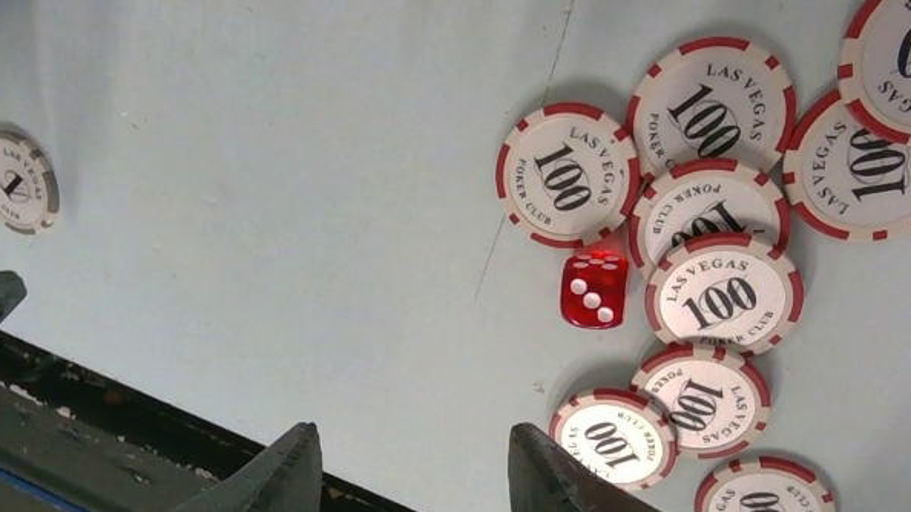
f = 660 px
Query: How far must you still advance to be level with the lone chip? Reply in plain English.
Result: 5.4 inches or so.
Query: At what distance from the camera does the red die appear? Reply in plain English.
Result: 7.1 inches.
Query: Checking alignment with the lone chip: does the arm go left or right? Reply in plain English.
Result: Left, as far as I can tell.
